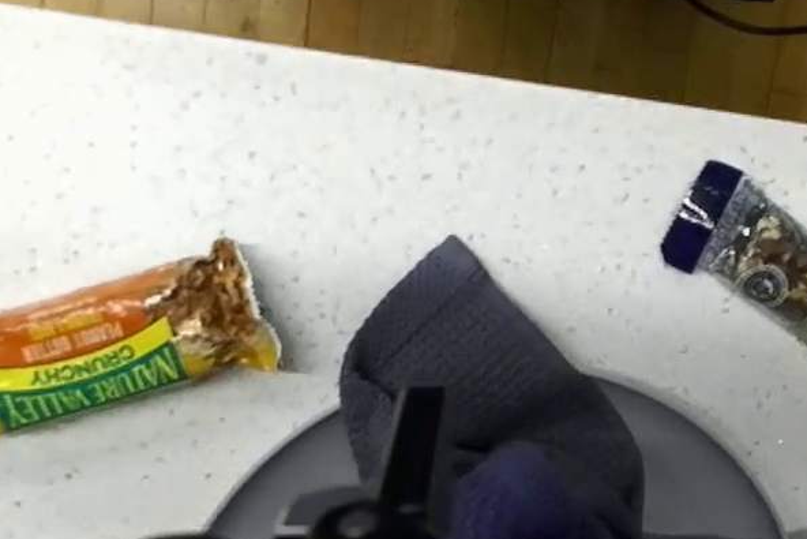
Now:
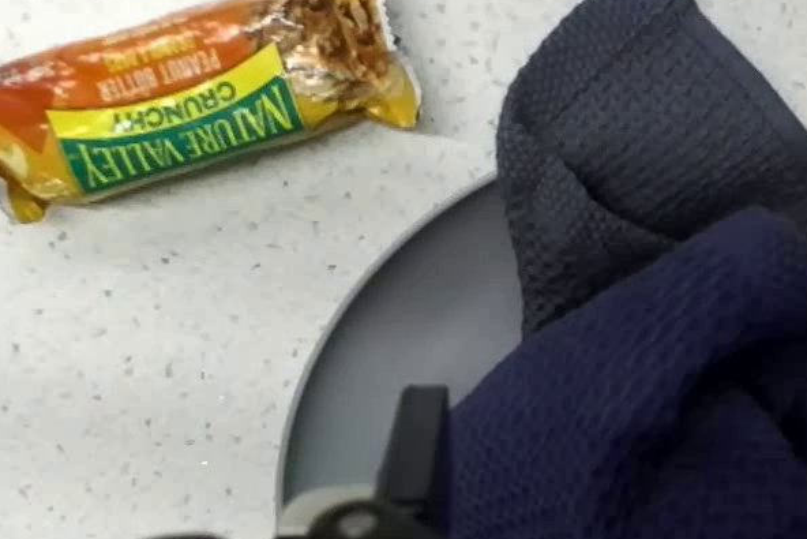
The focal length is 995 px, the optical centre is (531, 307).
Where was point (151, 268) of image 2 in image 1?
[56, 482]
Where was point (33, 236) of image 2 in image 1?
out of view
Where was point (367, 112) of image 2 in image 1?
[238, 362]
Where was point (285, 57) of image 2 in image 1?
[174, 327]
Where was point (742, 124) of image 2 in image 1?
[525, 366]
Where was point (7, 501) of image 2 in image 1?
out of view
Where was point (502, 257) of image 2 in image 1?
[346, 468]
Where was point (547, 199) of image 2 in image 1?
[379, 425]
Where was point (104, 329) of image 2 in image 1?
[13, 534]
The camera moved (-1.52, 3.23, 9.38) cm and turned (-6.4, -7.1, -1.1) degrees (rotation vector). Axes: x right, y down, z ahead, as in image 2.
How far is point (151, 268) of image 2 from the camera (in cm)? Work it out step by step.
In image 1: (56, 482)
Lens distortion: small
Corrected for the turn = (56, 482) rotated by (6.4, 7.1, 1.1) degrees = (202, 356)
Shift in y = 356 - 268 = 88 px
Pixels from centre = 356 - 307 = 49 px
Depth = (focal length * move down - pixels from centre * move ahead) / shift = (995 * 3.23 - 49 * 9.38) / 88 = (3213.85 - 459.62) / 88 = 2754.23 / 88 = 31.3 cm
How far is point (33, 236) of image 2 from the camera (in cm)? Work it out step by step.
In image 1: out of view, so can't triangulate
Estimated depth: about 30.5 cm
